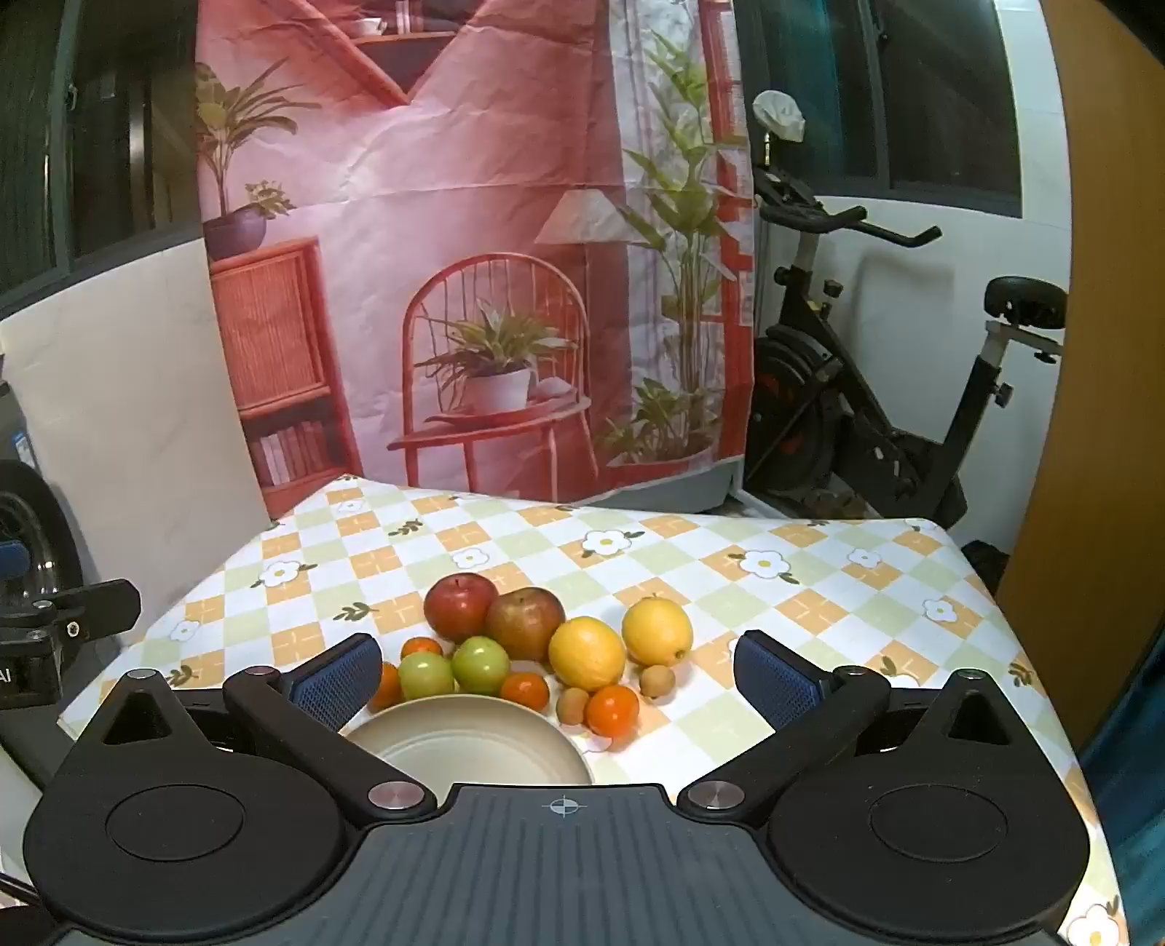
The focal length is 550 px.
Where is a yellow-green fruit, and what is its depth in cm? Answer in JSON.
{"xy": [657, 629], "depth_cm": 41.7}
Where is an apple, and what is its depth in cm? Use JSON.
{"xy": [459, 602], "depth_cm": 45.9}
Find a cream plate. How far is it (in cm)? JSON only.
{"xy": [459, 737], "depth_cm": 37.9}
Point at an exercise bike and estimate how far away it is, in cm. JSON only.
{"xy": [819, 425], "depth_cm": 133.4}
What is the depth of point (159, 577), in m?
1.181
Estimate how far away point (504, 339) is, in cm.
108.1
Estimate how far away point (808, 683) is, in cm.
9.3
